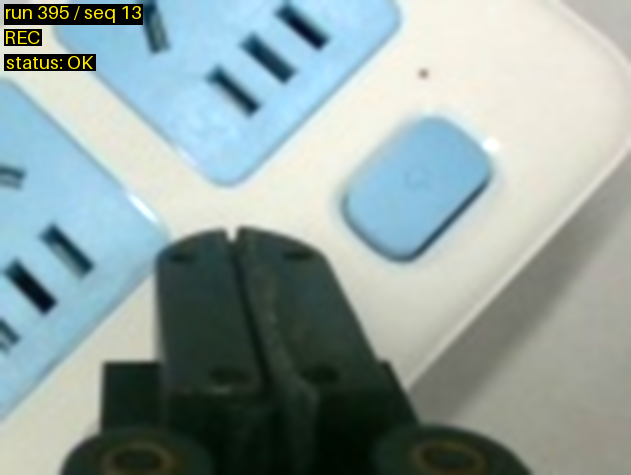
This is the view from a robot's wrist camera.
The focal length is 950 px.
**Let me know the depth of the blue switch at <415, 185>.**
4.7 in

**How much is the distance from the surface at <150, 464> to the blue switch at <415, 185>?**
2.4 in

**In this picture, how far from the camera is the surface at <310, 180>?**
4.8 in

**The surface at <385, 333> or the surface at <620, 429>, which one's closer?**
the surface at <385, 333>

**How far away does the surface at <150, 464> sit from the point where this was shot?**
2.7 in

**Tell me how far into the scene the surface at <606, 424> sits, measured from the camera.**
5.7 in

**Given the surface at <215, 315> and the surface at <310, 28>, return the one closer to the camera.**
the surface at <215, 315>

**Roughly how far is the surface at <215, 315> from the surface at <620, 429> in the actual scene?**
3.3 in

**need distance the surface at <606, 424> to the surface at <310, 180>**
2.4 in

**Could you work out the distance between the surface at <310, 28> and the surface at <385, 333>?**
1.6 in

